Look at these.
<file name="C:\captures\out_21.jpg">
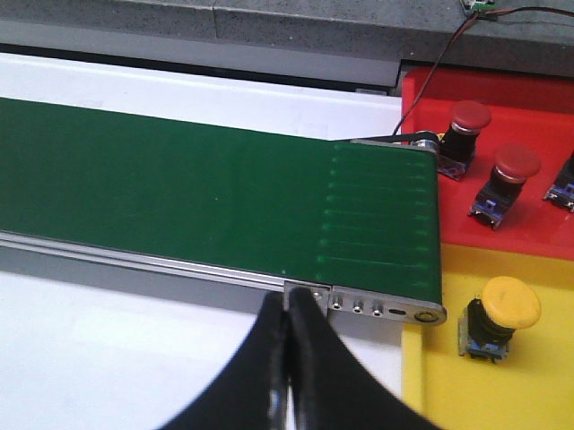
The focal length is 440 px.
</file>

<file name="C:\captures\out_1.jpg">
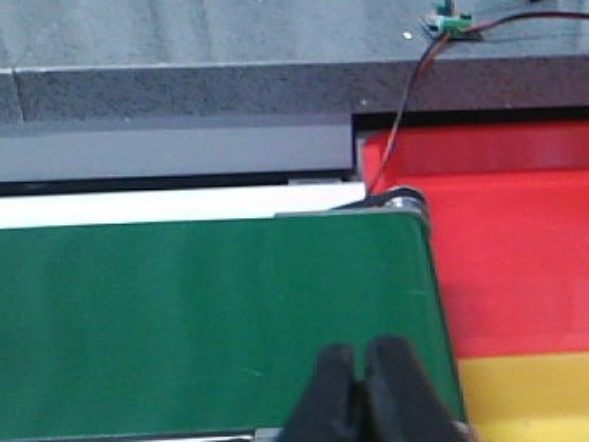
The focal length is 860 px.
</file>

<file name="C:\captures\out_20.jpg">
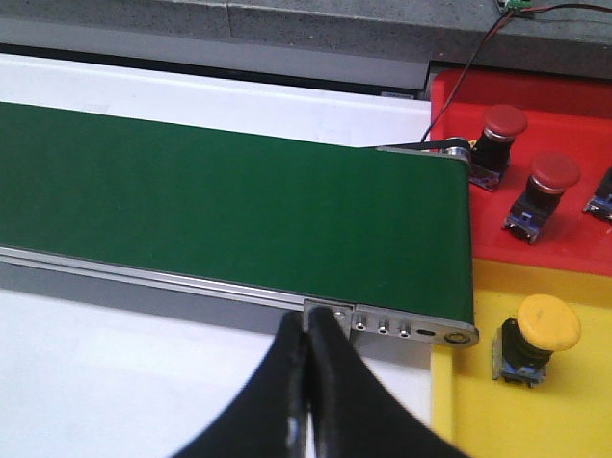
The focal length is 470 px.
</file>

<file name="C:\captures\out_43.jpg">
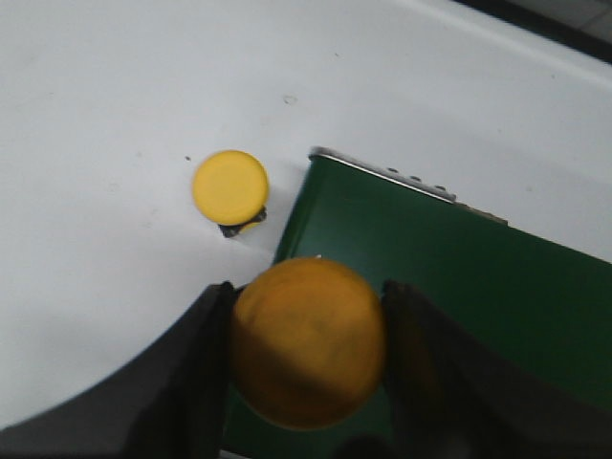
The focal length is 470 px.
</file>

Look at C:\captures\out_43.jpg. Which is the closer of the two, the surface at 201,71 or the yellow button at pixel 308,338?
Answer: the yellow button at pixel 308,338
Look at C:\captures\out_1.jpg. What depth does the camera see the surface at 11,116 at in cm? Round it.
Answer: 59 centimetres
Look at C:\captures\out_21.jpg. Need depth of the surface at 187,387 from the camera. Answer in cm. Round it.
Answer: 34 centimetres
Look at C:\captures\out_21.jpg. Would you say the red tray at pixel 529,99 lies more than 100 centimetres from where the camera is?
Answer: no
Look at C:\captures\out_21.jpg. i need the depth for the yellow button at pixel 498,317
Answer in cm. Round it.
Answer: 29 centimetres
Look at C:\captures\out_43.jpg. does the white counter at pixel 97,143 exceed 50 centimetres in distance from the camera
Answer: no
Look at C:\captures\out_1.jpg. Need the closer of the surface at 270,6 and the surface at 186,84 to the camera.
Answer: the surface at 186,84
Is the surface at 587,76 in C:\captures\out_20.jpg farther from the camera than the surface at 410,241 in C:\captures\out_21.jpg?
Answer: yes
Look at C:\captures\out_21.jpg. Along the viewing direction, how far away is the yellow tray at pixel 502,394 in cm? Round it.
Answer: 33 centimetres
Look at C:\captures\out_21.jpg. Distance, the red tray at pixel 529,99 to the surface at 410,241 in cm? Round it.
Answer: 31 centimetres
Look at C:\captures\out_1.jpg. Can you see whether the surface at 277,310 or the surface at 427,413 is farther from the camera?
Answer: the surface at 277,310
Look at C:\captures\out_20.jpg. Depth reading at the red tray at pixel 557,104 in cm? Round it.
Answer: 52 centimetres
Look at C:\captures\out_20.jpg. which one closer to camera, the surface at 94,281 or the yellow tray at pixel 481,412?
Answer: the yellow tray at pixel 481,412
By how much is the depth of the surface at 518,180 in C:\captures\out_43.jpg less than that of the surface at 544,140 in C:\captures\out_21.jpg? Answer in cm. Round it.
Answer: 17 centimetres
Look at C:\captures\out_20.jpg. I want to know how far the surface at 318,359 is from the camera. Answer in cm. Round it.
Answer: 9 centimetres
